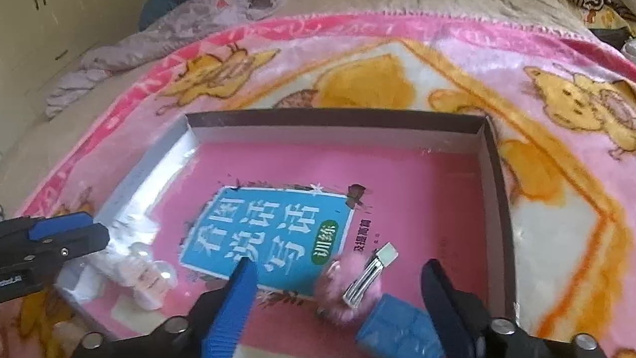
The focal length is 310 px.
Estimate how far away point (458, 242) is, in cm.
19.0
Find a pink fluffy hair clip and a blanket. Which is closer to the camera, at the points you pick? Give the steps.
Pink fluffy hair clip: at (348, 288), depth ≈ 14.9 cm
Blanket: at (597, 191), depth ≈ 19.4 cm
Compare the depths: 14.9 < 19.4
Closer to the camera: pink fluffy hair clip
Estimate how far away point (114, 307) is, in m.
0.182
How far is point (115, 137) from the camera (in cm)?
38.2
